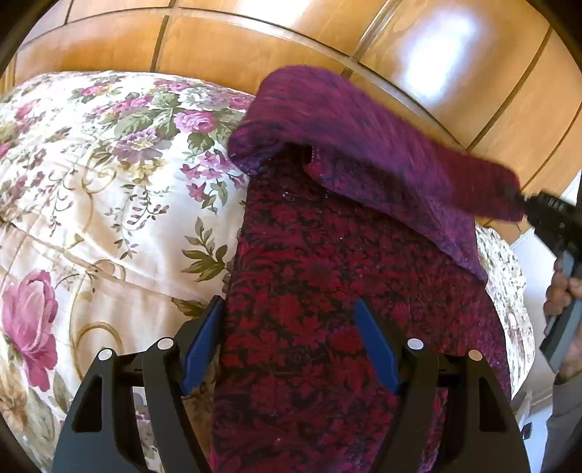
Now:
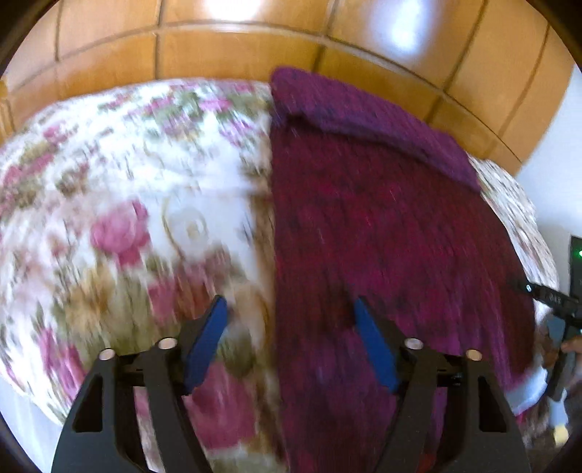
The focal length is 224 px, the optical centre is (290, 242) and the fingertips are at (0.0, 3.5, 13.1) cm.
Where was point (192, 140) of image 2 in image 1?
[143, 175]
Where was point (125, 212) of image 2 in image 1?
[34, 289]
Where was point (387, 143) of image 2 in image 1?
[403, 221]
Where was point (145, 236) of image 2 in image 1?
[50, 343]
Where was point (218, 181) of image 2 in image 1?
[148, 264]
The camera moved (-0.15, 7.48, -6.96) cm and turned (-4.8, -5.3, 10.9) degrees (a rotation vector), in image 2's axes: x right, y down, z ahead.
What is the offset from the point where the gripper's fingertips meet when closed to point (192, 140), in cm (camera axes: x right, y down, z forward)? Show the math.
In image 1: (143, 175)
Lens distortion: too large to triangulate
Estimated depth ≈ 22.5 cm
Right of the camera ≈ -11.5 cm
Down from the camera ≈ -12.0 cm
From the fingertips = (right, down, depth) - fingertips = (-11.5, -12.0, 22.5) - (0.0, 3.5, 13.1) = (-11.5, -15.5, 9.4) cm
Is that point where the fingertips would close? no
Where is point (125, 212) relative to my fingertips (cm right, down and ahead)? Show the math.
In image 1: (34, 289)
Lens distortion: too large to triangulate
Estimated depth ≈ 14.7 cm
Right of the camera ≈ -13.7 cm
Down from the camera ≈ -2.5 cm
From the fingertips = (right, down, depth) - fingertips = (-13.7, -2.5, 14.7) - (0.0, 3.5, 13.1) = (-13.7, -6.0, 1.6) cm
Is that point where the fingertips would close? no
